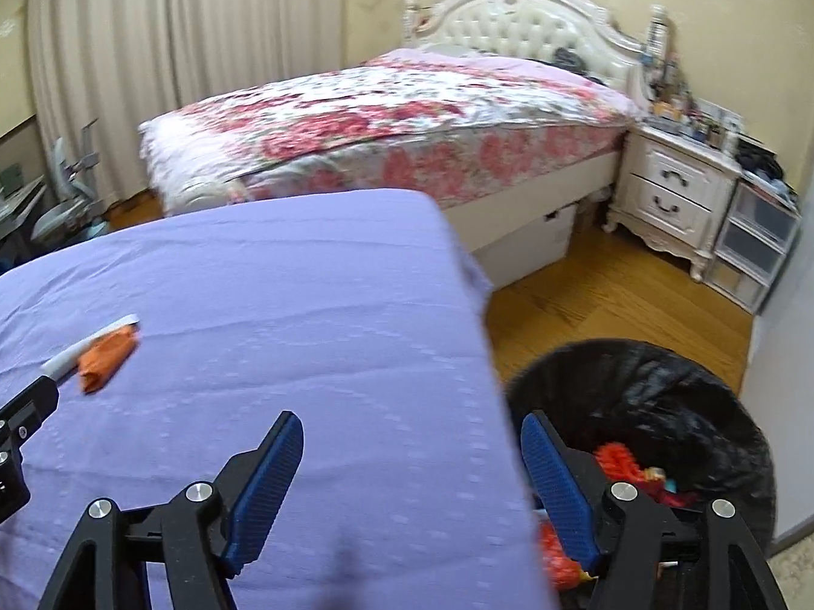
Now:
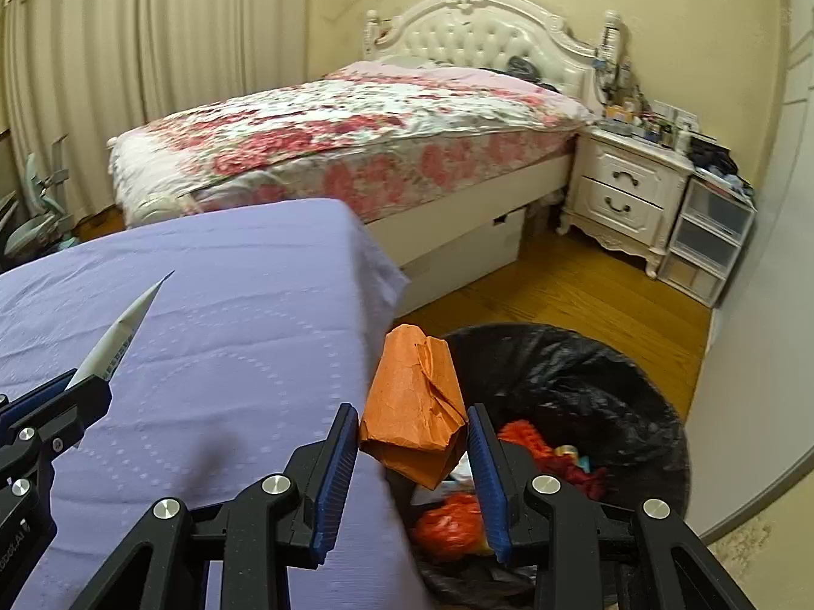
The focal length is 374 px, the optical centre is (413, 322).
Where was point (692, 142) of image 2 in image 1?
[739, 144]
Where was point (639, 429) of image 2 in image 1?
[729, 454]
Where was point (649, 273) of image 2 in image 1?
[695, 276]
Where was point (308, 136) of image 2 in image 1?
[365, 121]
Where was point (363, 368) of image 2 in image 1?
[501, 406]
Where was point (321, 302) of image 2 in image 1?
[434, 318]
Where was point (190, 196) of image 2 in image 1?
[239, 181]
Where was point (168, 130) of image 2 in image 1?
[206, 113]
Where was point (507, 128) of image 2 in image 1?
[563, 122]
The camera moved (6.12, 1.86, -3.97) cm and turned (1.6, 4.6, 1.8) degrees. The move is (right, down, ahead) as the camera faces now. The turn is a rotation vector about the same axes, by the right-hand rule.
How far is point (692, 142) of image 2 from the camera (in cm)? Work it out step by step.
Same point in image 1: (739, 144)
Lens distortion: too large to triangulate
Depth ≈ 117.7 cm
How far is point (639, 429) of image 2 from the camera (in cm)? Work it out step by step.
Same point in image 1: (729, 454)
Lens distortion: too large to triangulate
Depth ≈ 28.3 cm
